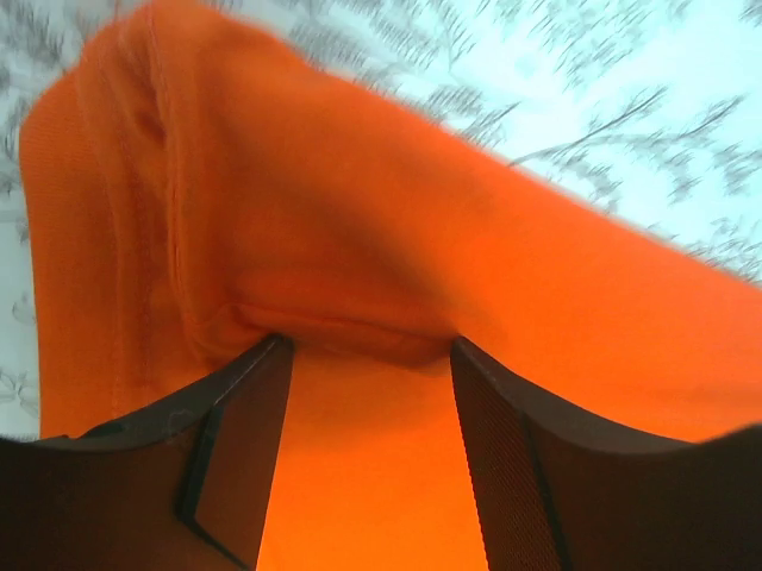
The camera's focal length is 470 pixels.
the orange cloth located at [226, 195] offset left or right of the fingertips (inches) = 1.5 left
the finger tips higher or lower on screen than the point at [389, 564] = higher
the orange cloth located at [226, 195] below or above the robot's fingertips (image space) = above
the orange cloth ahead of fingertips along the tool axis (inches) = 0.7
